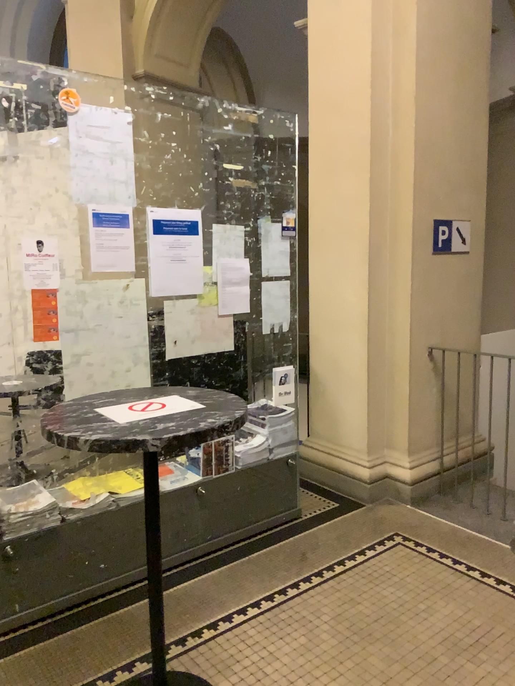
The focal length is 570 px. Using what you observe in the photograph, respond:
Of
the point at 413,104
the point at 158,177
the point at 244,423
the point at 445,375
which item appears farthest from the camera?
the point at 445,375

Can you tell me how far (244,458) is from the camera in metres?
3.27

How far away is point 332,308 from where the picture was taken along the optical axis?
385cm

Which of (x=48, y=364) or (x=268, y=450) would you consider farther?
(x=268, y=450)

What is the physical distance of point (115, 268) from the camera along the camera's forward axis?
8.60 ft

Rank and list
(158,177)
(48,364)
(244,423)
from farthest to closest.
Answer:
1. (244,423)
2. (158,177)
3. (48,364)

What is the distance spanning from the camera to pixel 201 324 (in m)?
2.95

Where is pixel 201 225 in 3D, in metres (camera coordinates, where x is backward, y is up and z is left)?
(-2.89, 0.56, 0.28)

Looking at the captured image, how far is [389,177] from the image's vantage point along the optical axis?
3611 millimetres

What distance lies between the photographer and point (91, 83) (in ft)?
8.15

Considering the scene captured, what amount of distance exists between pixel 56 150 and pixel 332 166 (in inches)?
74.1

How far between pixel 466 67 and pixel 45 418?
3503 millimetres

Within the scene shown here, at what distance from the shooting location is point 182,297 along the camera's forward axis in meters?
2.87

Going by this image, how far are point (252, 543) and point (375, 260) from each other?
1922 mm

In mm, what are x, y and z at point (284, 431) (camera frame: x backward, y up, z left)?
(-3445, -582, -169)

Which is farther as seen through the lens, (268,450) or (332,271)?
(332,271)

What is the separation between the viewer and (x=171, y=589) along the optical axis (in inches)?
108

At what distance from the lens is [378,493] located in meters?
3.73

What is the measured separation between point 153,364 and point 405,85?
2298 mm

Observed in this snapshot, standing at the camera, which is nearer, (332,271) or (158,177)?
(158,177)

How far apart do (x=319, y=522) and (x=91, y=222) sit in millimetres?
2167

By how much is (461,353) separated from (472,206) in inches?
40.4

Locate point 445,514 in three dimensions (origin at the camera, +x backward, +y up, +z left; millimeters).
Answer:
(-3467, -1093, -1152)
